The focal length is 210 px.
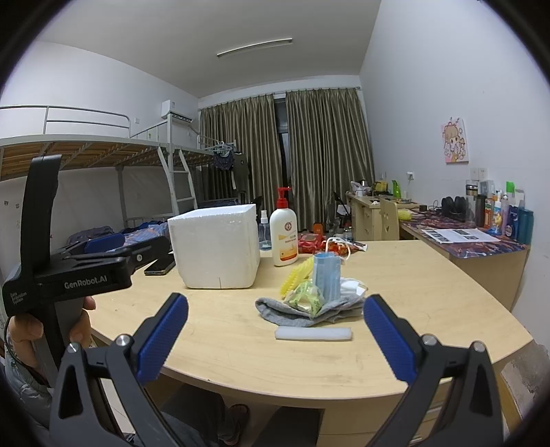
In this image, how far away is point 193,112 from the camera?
367.1 centimetres

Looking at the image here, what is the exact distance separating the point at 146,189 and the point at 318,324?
319.7 centimetres

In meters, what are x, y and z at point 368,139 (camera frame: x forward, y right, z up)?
(3.279, 1.694, 1.727)

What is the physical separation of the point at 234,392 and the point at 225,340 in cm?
9.4

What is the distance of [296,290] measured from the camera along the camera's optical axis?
32.6 cm

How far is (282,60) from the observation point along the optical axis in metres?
2.638

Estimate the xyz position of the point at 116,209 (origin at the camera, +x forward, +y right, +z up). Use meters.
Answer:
(2.126, -2.036, 0.318)

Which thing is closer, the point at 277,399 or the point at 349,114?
the point at 277,399

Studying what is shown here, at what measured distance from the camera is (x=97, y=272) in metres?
0.098

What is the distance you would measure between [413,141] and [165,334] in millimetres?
2312

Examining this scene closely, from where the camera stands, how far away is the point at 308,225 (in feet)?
12.719

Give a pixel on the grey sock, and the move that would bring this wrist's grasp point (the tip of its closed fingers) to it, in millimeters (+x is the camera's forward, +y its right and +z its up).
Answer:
(298,314), offset (185, 36, -90)

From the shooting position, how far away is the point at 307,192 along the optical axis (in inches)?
147.18

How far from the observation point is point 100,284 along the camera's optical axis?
9.9 cm

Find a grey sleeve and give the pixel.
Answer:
(21,382)

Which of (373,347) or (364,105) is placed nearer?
(373,347)

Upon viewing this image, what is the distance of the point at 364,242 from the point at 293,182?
10.644 feet

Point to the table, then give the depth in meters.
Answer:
[241, 347], 0.260 meters

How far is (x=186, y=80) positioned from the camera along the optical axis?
287.6 cm

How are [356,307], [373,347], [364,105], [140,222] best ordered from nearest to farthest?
[373,347] < [356,307] < [140,222] < [364,105]
